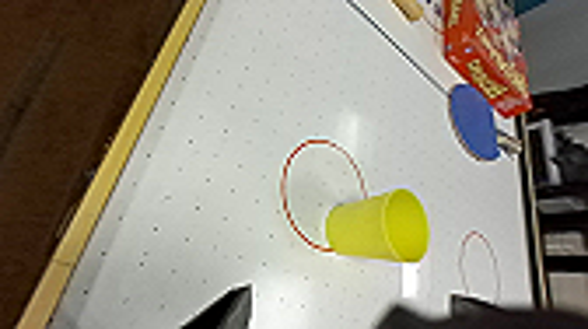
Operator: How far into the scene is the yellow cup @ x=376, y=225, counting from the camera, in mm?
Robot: 287 mm
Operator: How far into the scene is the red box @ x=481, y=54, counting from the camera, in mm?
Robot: 603 mm
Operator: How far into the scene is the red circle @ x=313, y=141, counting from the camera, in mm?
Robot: 364 mm
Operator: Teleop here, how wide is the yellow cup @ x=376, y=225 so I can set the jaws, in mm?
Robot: 55 mm
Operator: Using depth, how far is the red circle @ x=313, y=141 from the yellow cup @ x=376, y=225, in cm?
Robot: 12.4 cm
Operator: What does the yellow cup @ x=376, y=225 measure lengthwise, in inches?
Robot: 4.0 in
